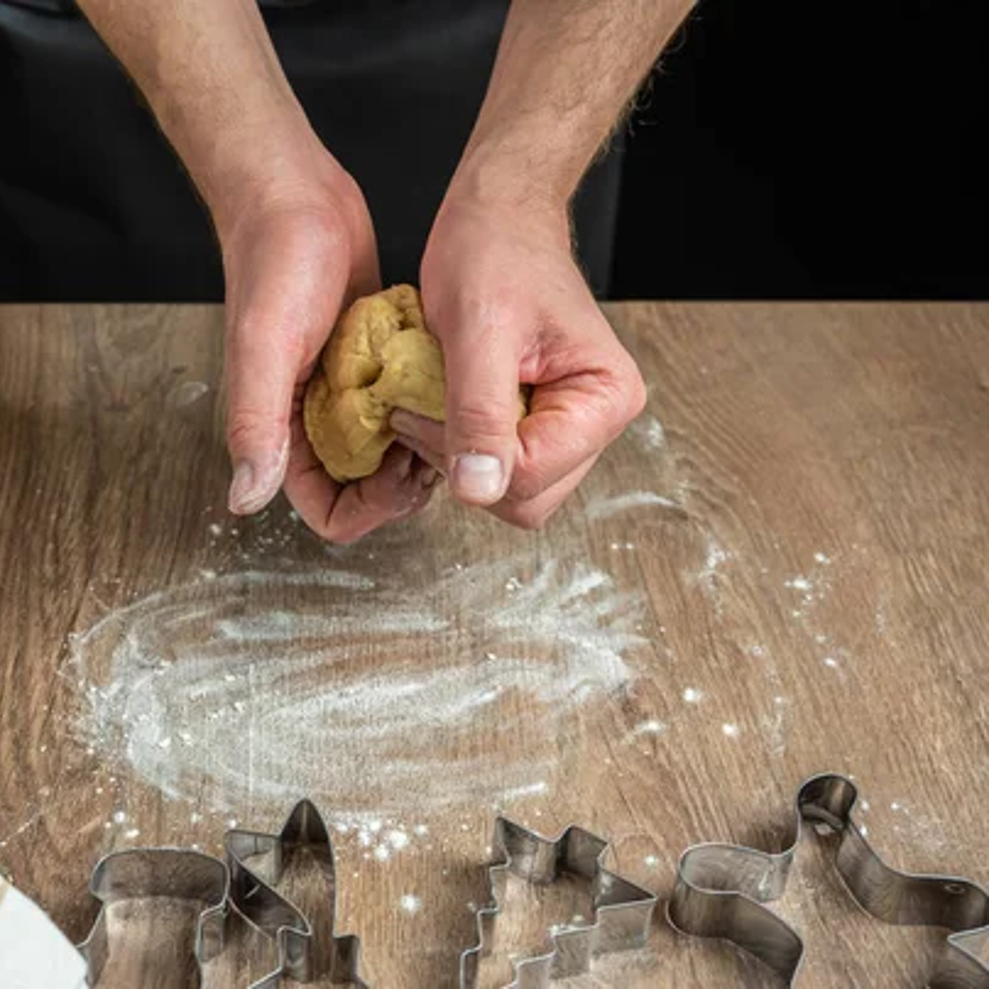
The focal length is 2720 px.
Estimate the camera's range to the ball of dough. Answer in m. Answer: 1.30 metres.
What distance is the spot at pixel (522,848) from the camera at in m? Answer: 1.21 metres.
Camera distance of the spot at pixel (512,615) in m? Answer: 1.33 metres.
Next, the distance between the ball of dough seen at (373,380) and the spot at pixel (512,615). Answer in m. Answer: 0.13 metres.
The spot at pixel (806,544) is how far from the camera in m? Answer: 1.36 metres.
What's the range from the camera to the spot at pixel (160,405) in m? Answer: 1.46 metres.
